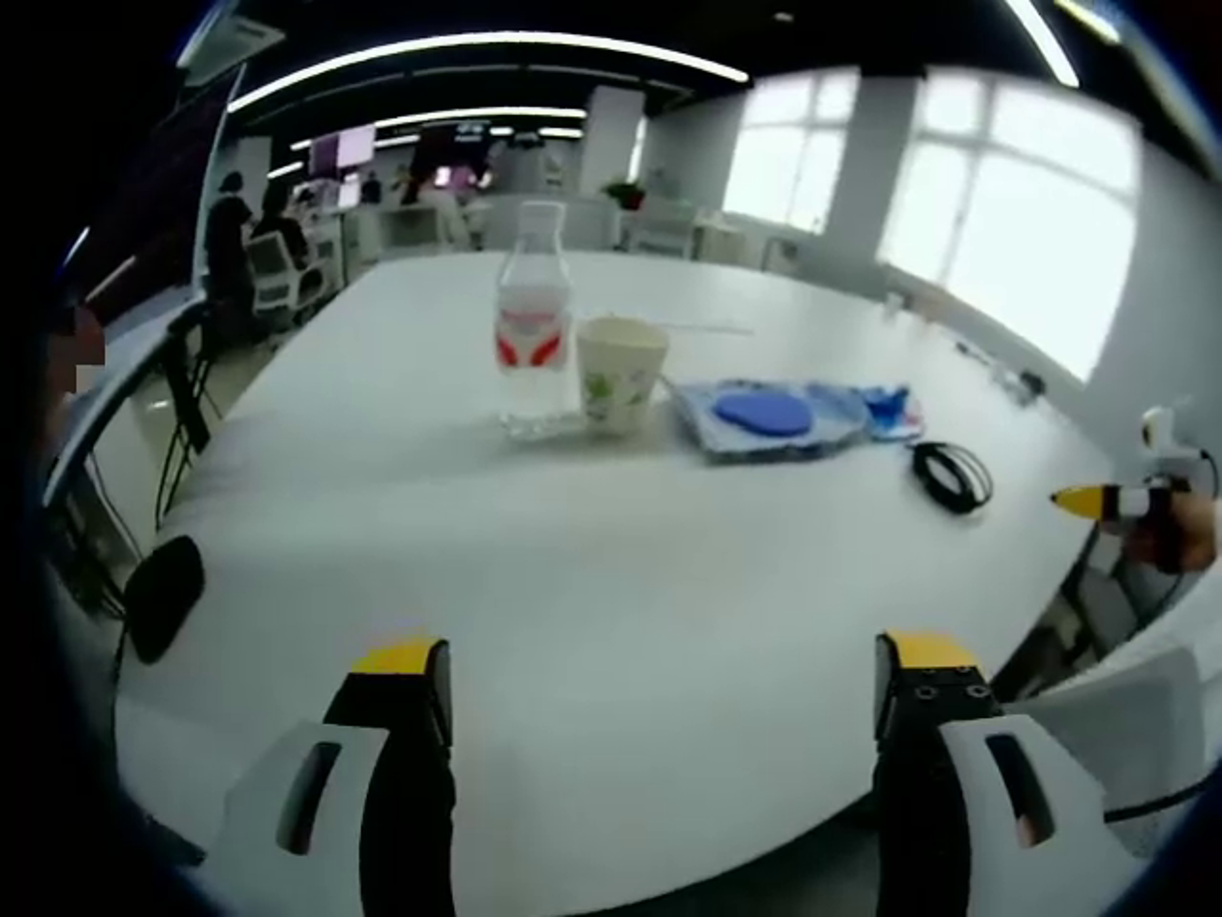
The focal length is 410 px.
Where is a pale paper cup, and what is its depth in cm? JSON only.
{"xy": [621, 352], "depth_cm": 27.7}
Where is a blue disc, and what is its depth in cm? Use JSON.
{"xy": [778, 415], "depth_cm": 38.1}
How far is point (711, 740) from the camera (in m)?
0.158
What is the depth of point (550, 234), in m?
0.225
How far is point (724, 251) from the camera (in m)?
3.013
